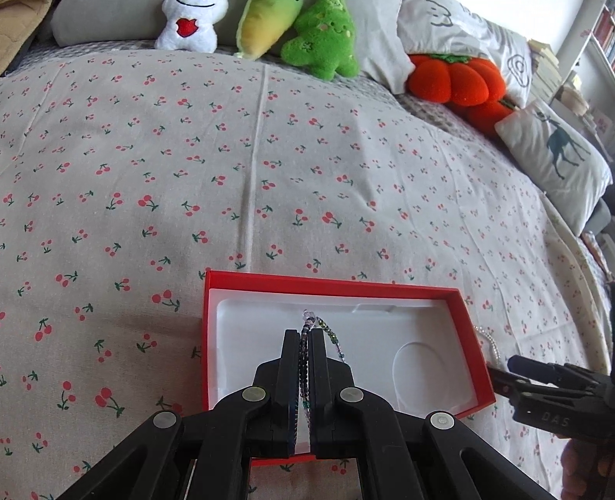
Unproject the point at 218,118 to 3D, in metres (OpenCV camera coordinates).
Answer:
(-0.099, -0.148, 0.287)

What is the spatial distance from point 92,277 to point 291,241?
156 mm

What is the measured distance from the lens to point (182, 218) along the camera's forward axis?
209 mm

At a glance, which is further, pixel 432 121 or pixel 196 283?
pixel 432 121

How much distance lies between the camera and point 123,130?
9.44 inches

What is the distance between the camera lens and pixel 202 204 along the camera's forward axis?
22.3cm

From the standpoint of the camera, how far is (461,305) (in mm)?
190

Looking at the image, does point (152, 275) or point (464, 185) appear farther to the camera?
point (464, 185)

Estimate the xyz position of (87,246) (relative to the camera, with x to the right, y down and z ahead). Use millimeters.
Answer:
(-163, -4, 166)

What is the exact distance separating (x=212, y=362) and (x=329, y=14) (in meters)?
0.587

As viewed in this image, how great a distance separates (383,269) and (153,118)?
0.287m

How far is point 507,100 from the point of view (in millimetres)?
750

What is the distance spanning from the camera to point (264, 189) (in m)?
0.254

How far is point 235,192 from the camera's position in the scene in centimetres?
24.2

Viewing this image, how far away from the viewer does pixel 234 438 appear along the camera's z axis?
0.186 ft

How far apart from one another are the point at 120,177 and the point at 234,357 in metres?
0.192

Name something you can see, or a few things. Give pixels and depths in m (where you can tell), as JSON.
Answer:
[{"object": "red box", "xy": [469, 339], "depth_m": 0.175}, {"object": "dark beaded bracelet", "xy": [327, 332]}]

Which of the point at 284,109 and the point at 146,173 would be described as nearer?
the point at 146,173
